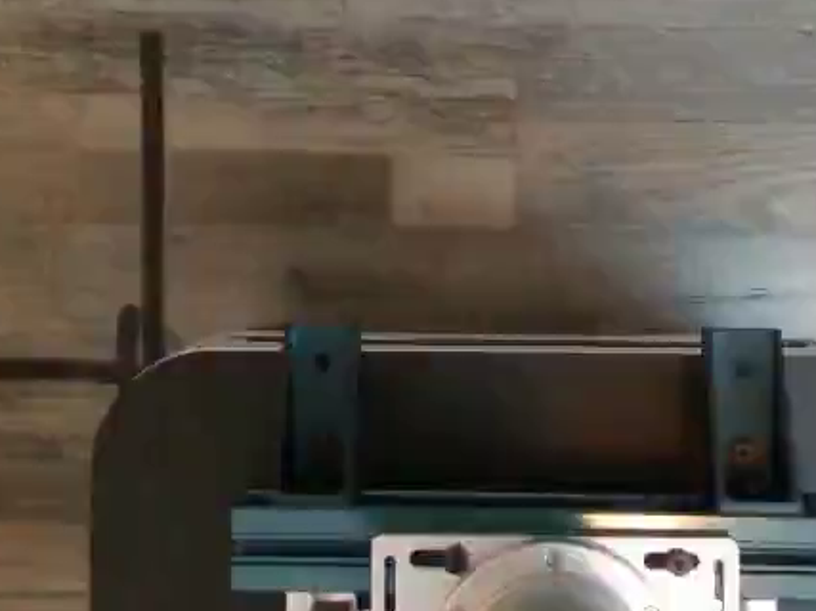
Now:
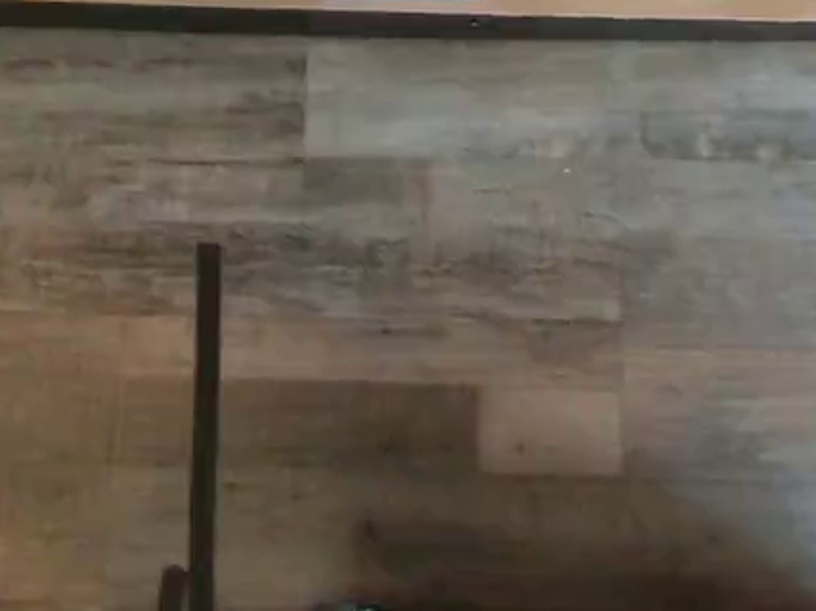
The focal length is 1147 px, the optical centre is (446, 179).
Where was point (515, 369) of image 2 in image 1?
[424, 141]
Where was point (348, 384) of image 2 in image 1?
[278, 154]
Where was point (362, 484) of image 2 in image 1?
[291, 238]
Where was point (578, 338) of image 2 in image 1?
[479, 114]
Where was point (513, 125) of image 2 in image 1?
out of view
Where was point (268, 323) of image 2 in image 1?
[206, 101]
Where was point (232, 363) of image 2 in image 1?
[176, 136]
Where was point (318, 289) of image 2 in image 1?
[250, 71]
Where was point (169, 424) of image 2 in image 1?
[121, 188]
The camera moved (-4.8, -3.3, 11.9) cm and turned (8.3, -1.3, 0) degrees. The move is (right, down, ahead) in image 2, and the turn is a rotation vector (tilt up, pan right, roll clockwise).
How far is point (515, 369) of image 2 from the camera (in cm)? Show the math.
Match in image 1: (424, 141)
Lens distortion: small
Without the rotation = (424, 141) rotated by (-8.3, 1.3, 0) degrees = (450, 308)
Disparity in x = 450 - 515 = -65 px
Pixels from centre = 450 - 446 = 4 px
Depth = (focal length × move right - pixels from centre × move ahead) / disparity = (1147 × (-4.8) - 4 × 11.9) / (-65) = (-5505.6 - 47.6) / (-65) = -5553.2 / (-65) = 85.4 cm
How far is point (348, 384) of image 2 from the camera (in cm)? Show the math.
Match in image 1: (278, 154)
Lens distortion: small
Without the rotation = (278, 154) rotated by (-8.3, 1.3, 0) degrees = (303, 321)
Disparity in y = 321 - 384 = -63 px
Pixels from centre = 321 - 179 = 142 px
Depth = (focal length × move down - pixels from centre × move ahead) / disparity = (1147 × (-3.3) - 142 × 11.9) / (-63) = (-3785.1 - 1689.8) / (-63) = -5474.9 / (-63) = 86.9 cm
